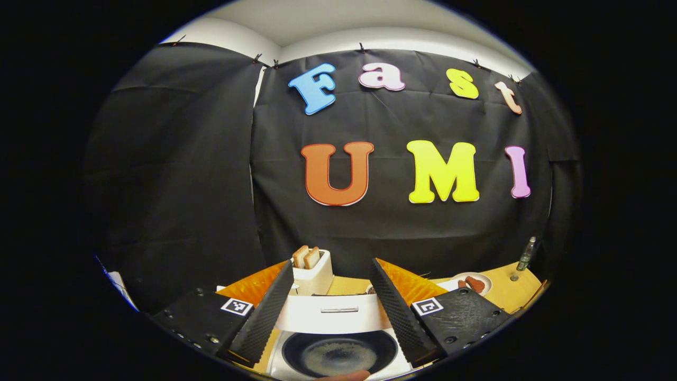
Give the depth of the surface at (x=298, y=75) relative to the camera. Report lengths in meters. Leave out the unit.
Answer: 0.722
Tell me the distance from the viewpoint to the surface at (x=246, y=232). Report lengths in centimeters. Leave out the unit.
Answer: 68.7
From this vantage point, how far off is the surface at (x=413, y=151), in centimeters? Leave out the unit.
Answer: 63.3
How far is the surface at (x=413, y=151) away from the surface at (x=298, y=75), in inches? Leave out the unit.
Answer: 31.1
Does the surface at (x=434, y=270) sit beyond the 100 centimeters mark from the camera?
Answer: Nope.
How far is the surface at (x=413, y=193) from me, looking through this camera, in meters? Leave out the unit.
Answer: 0.640
